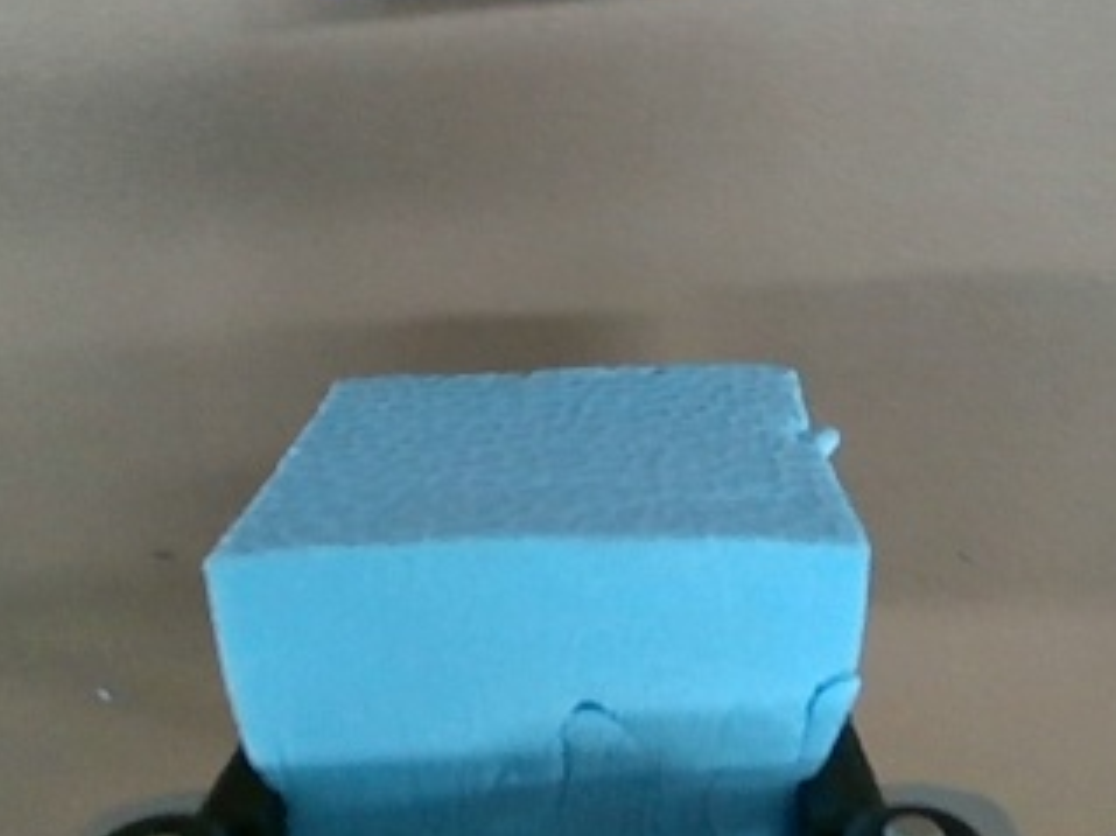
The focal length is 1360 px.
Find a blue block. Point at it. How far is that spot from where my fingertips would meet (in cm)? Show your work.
Where the fingertips would meet: pixel (563, 732), depth ≈ 16.4 cm
Blue block: pixel (540, 617), depth ≈ 11.9 cm
Ahead = object depth − fingertip depth = 11.9 − 16.4 = -4.5 cm
Right of the fingertips ≈ 0.1 cm
Down from the fingertips ≈ -2.7 cm
Total distance = √(ahead² + right² + down²) = √((-4.5)² + 0.1² + (-2.7)²) = 5.2 cm
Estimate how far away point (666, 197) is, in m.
0.229
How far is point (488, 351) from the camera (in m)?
0.238
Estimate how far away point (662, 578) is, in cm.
11.8
